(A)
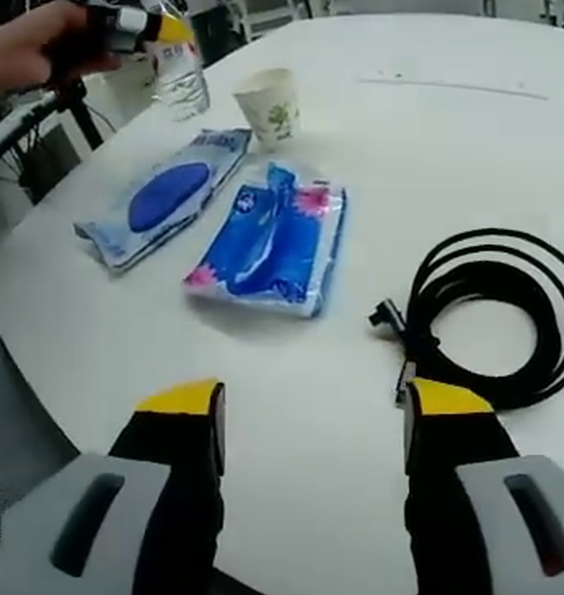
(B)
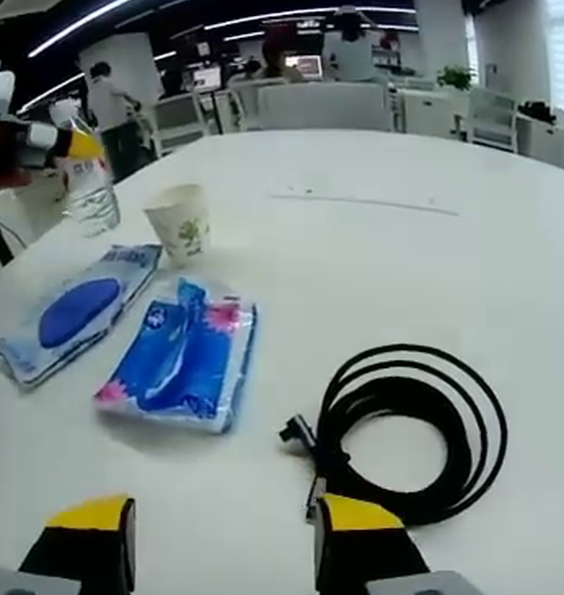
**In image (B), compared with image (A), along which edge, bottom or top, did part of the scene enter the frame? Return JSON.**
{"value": "top"}

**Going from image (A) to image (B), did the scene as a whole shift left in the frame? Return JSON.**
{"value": "yes"}

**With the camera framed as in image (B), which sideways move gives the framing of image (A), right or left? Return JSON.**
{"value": "left"}

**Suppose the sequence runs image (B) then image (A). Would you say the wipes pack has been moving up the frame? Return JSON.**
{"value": "yes"}

